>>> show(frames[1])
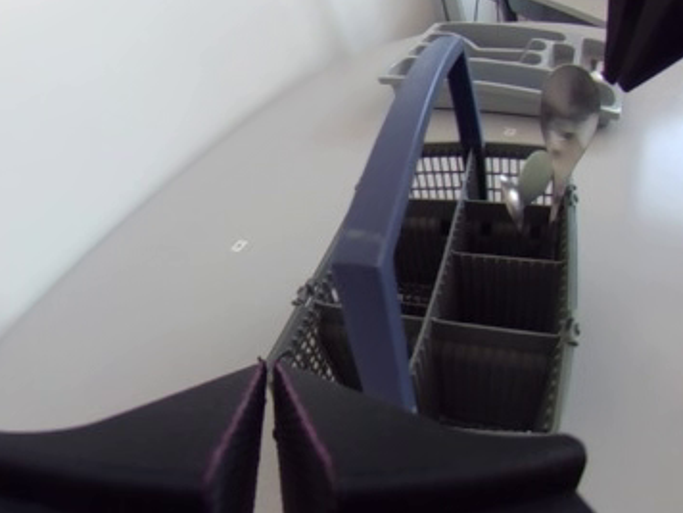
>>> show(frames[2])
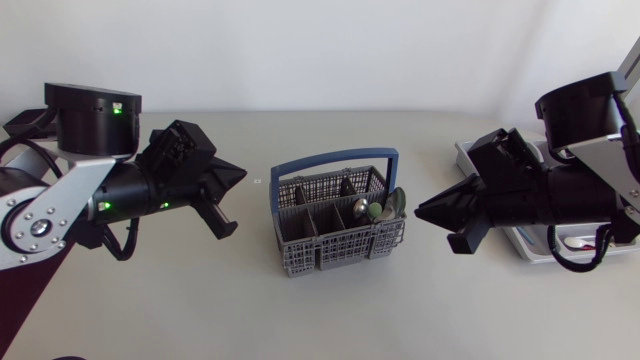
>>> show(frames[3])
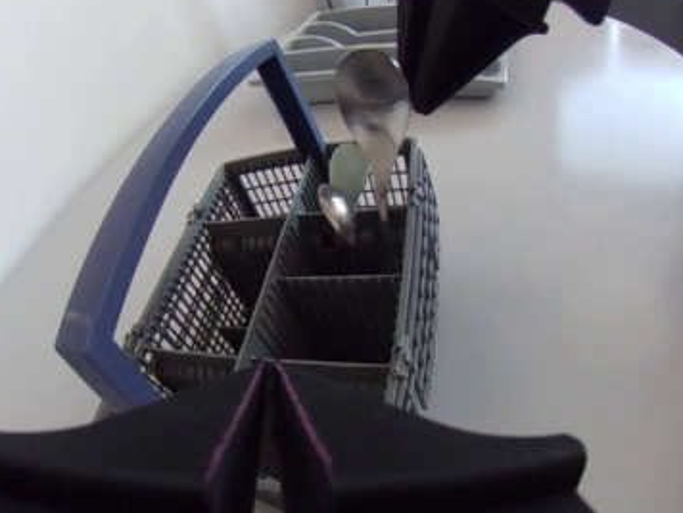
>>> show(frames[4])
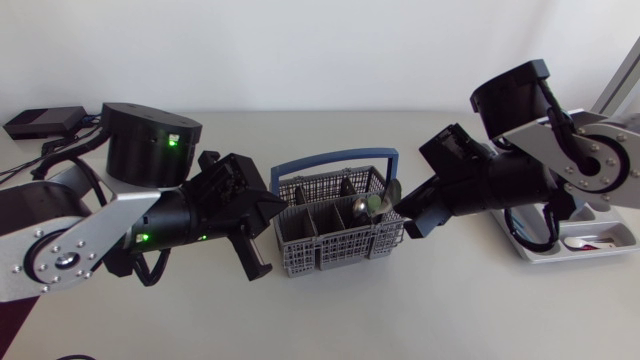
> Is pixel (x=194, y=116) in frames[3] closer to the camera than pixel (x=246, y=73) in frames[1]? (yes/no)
Yes
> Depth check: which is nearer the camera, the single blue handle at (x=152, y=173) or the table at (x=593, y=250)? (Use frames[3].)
The single blue handle
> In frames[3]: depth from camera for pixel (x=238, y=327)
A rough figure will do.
31cm
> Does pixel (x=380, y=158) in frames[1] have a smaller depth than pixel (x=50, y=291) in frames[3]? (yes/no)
Yes
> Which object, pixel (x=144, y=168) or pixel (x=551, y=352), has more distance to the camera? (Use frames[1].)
Pixel (x=144, y=168)
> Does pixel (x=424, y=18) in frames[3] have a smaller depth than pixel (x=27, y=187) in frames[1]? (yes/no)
Yes
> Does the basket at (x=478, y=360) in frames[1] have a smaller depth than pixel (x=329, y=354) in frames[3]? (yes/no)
Yes
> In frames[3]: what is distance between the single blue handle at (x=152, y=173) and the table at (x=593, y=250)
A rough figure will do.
34cm
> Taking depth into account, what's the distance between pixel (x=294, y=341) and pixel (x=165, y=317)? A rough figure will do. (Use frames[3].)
8cm
